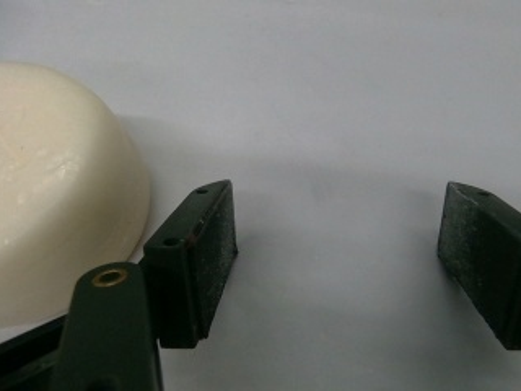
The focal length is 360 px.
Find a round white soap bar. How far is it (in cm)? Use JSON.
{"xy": [56, 178], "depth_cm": 7.4}
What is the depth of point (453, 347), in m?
0.096
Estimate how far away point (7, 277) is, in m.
0.070
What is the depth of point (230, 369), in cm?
9.2
